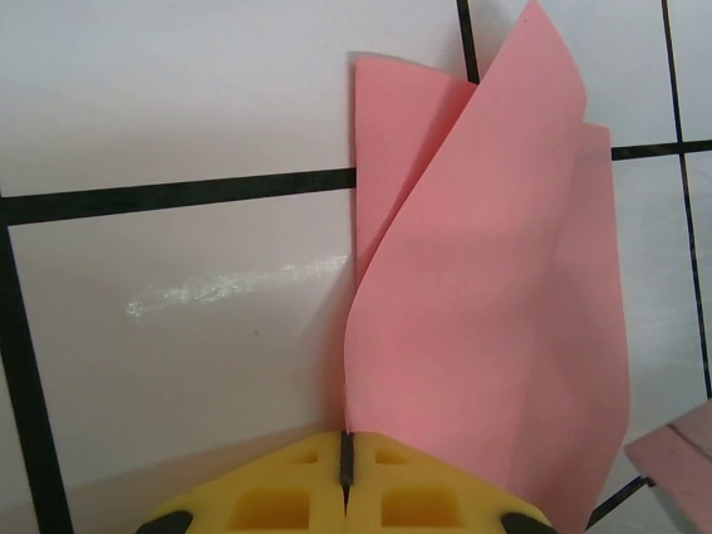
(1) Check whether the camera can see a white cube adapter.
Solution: no
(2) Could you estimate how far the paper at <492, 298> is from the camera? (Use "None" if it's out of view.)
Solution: Judging by eye, the paper at <492, 298> is 0.111 m from the camera.
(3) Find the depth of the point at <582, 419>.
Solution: The point at <582, 419> lies at roughly 0.134 m from the camera.
